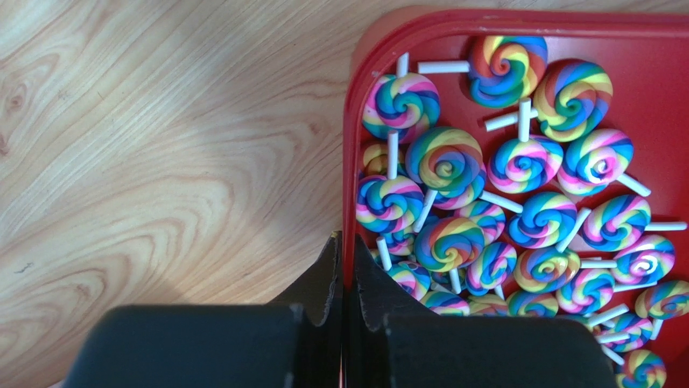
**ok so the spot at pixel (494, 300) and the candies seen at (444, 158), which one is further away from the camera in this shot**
the spot at pixel (494, 300)

